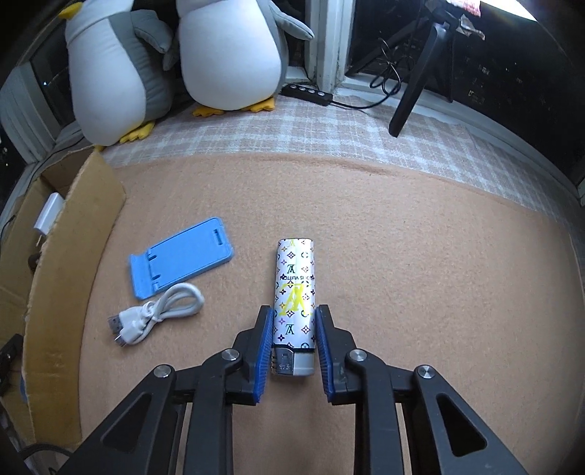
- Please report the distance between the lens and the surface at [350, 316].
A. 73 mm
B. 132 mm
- B. 132 mm
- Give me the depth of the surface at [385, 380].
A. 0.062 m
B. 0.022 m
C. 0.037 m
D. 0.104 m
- A. 0.062 m
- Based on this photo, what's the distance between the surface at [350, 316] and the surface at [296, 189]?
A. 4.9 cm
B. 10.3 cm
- B. 10.3 cm
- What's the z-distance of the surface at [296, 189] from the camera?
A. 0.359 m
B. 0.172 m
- B. 0.172 m
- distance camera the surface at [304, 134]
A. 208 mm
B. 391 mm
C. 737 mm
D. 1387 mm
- A. 208 mm
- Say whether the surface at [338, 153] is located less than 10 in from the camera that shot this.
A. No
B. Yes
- B. Yes
